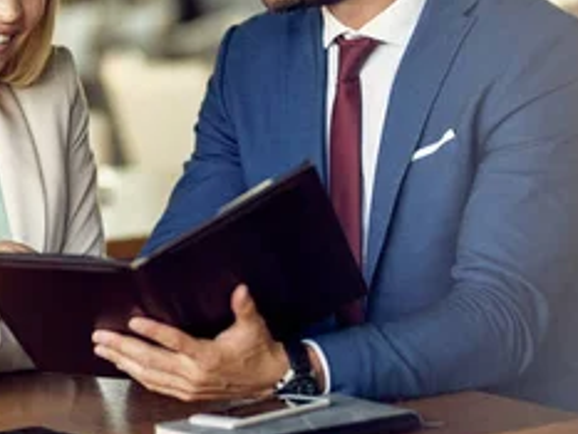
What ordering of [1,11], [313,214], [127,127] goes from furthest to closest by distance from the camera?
[127,127]
[1,11]
[313,214]

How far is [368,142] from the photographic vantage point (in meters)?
3.00

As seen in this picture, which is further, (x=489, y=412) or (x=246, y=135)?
(x=246, y=135)

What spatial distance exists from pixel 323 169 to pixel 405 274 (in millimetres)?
210

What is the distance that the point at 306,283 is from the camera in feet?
8.14

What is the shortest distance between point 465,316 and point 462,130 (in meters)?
0.31

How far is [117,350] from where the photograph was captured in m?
2.49

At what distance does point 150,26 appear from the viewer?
1052 cm

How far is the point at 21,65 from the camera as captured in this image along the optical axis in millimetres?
3010

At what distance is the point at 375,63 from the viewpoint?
3024 millimetres

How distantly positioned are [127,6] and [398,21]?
25.7ft

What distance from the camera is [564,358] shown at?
9.84 ft

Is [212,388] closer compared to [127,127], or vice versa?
[212,388]

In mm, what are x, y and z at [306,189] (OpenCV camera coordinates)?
(18, -29, 2311)

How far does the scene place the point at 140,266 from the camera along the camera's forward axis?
233 cm

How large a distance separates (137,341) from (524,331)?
1.80 feet

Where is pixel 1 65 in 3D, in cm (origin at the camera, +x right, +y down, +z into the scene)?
(-39, -20, 293)

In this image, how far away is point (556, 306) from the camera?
2.90 meters

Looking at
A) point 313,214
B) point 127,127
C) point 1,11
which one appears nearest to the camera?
point 313,214

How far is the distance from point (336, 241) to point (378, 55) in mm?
658

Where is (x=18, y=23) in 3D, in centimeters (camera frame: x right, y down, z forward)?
(-36, -26, 291)

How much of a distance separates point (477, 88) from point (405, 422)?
673mm

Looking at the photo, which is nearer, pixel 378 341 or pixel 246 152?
pixel 378 341
